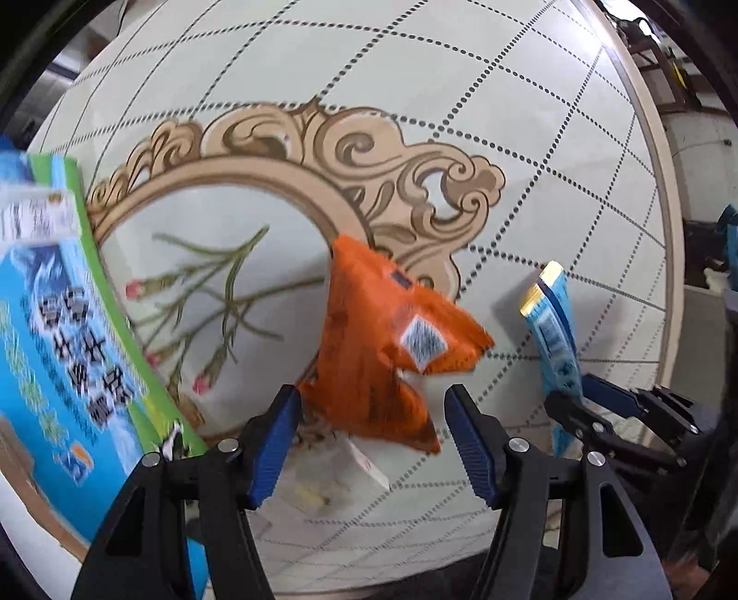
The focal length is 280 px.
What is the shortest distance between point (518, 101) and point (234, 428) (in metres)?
0.260

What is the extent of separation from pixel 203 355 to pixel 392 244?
11.9 cm

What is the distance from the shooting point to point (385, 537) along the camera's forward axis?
20.2cm

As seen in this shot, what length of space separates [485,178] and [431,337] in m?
0.087

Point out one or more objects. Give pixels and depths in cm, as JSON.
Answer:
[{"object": "round patterned table", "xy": [415, 83], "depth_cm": 10.5}, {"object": "pouch", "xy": [554, 333], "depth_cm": 12.8}, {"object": "orange snack bag", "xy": [392, 342], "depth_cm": 9.7}]

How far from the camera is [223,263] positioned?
0.124 metres

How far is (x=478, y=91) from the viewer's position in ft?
0.351

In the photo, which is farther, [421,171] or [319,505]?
[319,505]

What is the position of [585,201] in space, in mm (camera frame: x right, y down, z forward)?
(133, -70, 129)

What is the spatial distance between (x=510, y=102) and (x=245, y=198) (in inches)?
5.94

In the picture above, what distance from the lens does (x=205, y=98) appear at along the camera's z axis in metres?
0.095

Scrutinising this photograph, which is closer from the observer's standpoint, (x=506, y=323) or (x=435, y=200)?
(x=435, y=200)

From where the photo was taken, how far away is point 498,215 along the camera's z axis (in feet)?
0.422

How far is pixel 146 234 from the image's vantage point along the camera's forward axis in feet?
0.370

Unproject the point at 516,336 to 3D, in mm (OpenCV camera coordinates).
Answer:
(84, 14, 150)

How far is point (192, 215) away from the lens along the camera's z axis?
114 millimetres

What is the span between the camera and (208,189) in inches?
4.39
